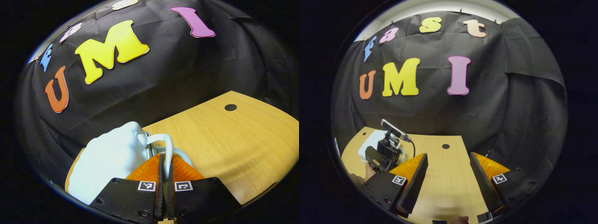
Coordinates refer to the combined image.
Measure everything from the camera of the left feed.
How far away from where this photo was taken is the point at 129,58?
345 mm

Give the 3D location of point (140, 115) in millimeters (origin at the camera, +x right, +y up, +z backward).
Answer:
(-43, -20, -459)

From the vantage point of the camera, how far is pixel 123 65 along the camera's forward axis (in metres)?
0.361

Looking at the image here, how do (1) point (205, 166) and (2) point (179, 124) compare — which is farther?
(2) point (179, 124)

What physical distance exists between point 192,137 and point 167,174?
21.2 centimetres

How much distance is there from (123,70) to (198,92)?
33.8 cm

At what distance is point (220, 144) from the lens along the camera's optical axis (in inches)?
7.40

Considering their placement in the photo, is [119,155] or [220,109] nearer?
[119,155]

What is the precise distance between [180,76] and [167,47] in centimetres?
15.5

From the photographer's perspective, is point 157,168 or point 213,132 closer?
point 157,168

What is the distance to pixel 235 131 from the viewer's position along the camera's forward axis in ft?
0.615

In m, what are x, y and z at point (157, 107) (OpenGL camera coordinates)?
(0.032, 0.023, -0.436)

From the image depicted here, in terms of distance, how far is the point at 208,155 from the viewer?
0.592 feet

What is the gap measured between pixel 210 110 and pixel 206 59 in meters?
0.259

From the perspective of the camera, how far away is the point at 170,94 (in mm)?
404

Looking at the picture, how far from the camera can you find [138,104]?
16.93 inches

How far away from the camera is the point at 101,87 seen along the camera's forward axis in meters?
0.401

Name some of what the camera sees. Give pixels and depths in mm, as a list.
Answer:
- light blue suitcase (111,158): 136 mm
